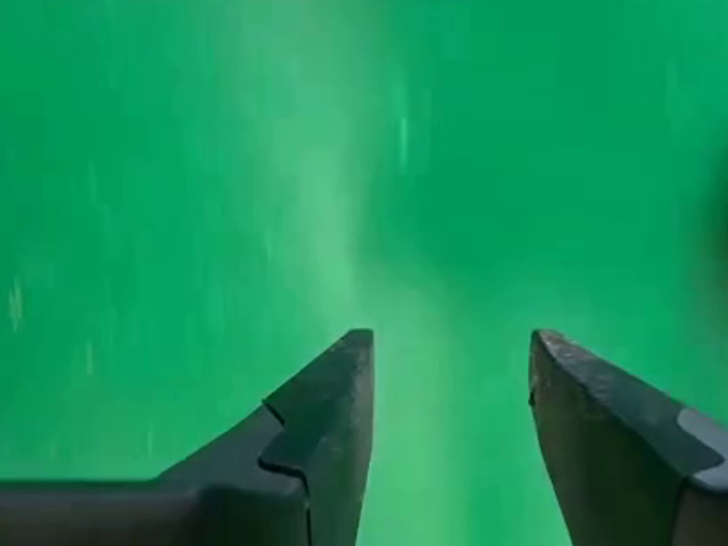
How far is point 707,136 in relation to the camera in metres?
0.220

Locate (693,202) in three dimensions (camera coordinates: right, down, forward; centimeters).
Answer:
(13.4, -2.9, 22.5)

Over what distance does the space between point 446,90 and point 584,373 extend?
175 millimetres

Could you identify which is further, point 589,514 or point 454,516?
point 454,516

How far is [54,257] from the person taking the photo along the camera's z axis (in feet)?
0.896

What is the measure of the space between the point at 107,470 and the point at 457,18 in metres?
0.260

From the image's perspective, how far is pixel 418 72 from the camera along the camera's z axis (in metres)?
0.234

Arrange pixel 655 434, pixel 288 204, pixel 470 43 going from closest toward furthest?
1. pixel 655 434
2. pixel 470 43
3. pixel 288 204

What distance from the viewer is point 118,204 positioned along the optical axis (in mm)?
264

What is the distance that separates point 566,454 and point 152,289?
8.71 inches

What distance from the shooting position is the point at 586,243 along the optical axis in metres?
0.235

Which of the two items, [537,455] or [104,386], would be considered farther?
[104,386]

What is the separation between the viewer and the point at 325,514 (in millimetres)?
69

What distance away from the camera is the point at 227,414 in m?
0.274

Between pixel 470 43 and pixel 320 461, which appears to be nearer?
pixel 320 461

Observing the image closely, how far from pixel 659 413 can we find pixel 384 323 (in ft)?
0.615

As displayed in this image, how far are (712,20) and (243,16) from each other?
0.187m

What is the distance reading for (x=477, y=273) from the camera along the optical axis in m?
0.245

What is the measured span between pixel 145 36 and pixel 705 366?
27.5cm

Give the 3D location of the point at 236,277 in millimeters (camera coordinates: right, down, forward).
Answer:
(-56, 2, 262)

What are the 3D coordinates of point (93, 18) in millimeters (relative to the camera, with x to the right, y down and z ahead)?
(-113, -107, 251)

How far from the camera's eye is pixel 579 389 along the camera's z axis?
0.079 metres

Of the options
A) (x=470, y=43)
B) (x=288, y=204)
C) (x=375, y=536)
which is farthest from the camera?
(x=375, y=536)
